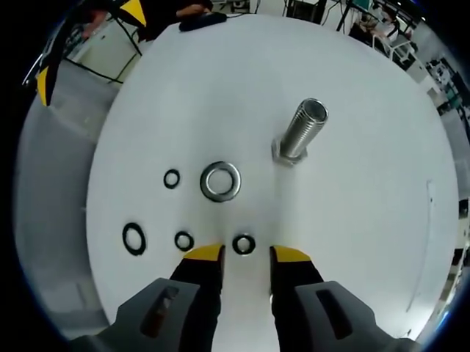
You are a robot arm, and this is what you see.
Q1. Does the small washer at (244, 243) measure less than 0.9 cm from side to side?
A1. no

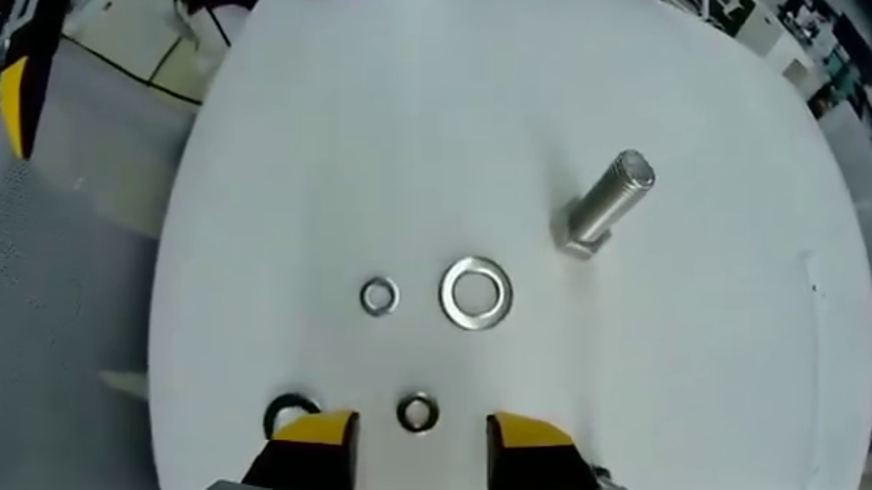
Q2. Does the small silver washer at (415, 412) measure less than 4 cm from side to side?
A2. yes

